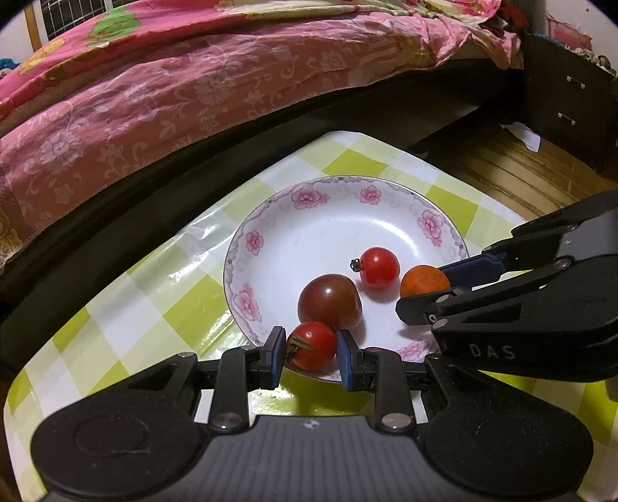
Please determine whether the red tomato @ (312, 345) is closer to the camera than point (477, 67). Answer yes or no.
yes
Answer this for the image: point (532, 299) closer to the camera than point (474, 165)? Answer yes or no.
yes
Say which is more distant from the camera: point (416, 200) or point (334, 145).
point (334, 145)
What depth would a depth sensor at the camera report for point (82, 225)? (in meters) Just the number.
0.208
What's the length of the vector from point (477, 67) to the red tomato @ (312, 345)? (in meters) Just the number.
0.843
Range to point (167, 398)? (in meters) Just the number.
0.062
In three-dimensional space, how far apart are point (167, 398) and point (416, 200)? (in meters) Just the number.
0.229
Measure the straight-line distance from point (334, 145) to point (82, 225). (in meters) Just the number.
0.295
